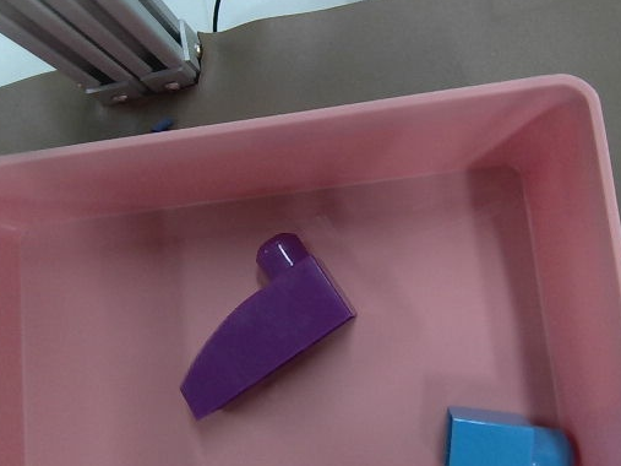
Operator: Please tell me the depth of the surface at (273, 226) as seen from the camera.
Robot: 330 mm
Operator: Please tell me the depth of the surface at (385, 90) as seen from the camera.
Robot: 329 mm
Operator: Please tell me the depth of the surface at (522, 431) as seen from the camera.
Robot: 265 mm
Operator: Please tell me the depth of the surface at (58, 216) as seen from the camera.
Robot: 343 mm
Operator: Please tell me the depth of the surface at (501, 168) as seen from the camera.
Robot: 311 mm
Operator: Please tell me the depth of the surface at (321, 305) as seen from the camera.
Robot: 288 mm
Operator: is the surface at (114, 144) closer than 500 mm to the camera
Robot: yes
